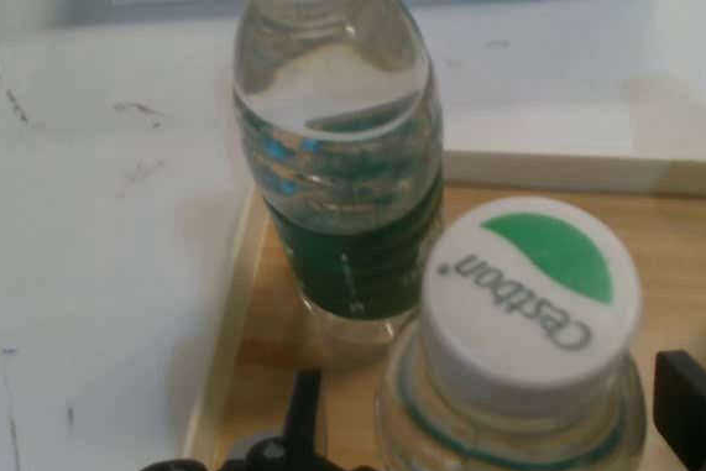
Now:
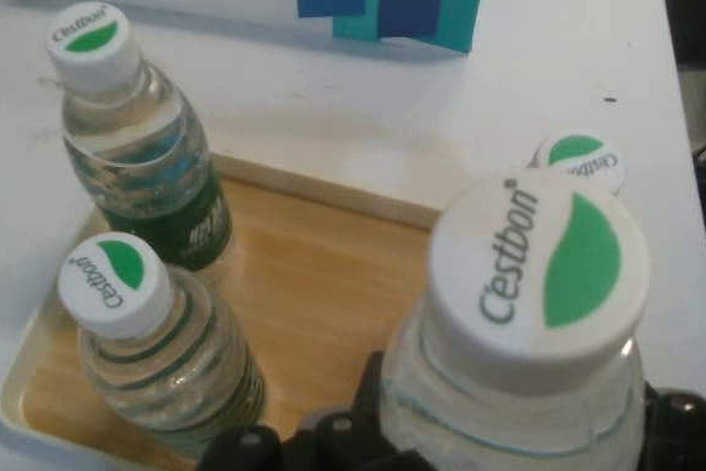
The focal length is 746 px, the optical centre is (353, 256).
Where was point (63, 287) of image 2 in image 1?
[435, 328]
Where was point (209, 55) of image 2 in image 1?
hidden
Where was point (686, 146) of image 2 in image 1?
out of view
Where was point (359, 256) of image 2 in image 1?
hidden
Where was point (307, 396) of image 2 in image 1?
hidden
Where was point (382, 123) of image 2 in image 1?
[575, 73]
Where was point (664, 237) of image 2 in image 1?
out of view
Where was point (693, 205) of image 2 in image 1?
out of view
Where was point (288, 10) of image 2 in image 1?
out of view
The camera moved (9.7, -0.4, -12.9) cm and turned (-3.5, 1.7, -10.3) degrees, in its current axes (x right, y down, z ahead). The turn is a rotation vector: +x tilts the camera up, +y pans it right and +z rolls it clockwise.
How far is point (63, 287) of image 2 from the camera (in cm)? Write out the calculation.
In image 1: (435, 328)
Lens distortion: small
Without the rotation = (435, 328) rotated by (3.5, -1.7, 10.3) degrees = (402, 294)
Shift in x = 402 - 63 = 339 px
Pixels from centre = 402 - 353 = 49 px
Depth = (focal length · move right - pixels from centre · move ahead) / shift = (746 · 9.7 - 49 · (-12.9)) / 339 = (7236.2 - (-632.1)) / 339 = 7868.3 / 339 = 23.2 cm
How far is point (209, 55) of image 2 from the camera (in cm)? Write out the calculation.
In image 1: hidden, so can't triangulate
Estimated depth ≈ 53.0 cm
